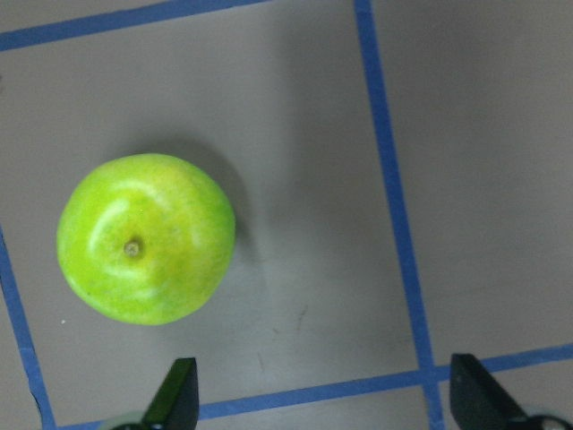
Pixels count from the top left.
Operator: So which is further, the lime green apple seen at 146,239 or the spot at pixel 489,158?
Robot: Comparing how far the lime green apple seen at 146,239 and the spot at pixel 489,158 are from the camera, the farther is the spot at pixel 489,158.
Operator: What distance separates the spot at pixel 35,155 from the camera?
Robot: The spot at pixel 35,155 appears at a camera distance of 23.1 cm.
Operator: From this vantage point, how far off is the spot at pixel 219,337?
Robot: From where the picture was taken, the spot at pixel 219,337 is about 24.6 cm away.
